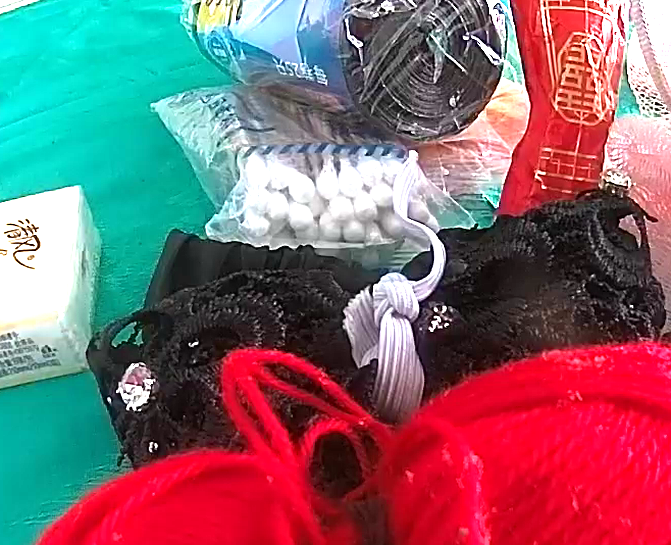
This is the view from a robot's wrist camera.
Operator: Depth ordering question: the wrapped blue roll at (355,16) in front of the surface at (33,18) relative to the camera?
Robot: yes
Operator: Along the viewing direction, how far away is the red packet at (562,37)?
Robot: 14.0 cm
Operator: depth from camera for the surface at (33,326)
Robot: 13.8 cm
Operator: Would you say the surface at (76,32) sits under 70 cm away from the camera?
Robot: yes
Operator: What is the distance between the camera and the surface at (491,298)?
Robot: 11.4 cm
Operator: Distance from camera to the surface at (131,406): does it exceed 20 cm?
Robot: no
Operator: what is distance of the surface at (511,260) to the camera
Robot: 11.7 cm
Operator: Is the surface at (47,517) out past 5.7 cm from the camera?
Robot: yes
